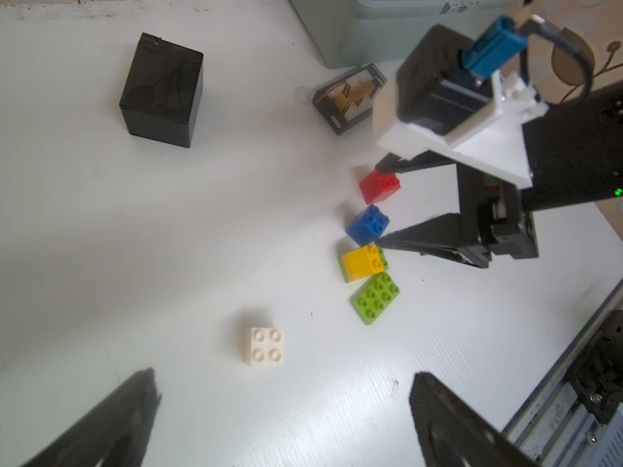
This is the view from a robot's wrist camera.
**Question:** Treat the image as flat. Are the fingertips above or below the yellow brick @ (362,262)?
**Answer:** below

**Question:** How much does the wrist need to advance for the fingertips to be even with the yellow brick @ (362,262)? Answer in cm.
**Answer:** 19.8 cm

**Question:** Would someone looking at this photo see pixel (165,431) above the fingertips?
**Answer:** no

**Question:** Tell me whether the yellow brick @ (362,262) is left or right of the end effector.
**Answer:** right

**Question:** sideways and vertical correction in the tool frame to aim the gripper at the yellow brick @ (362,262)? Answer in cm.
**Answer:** right: 9.1 cm, down: 7.7 cm

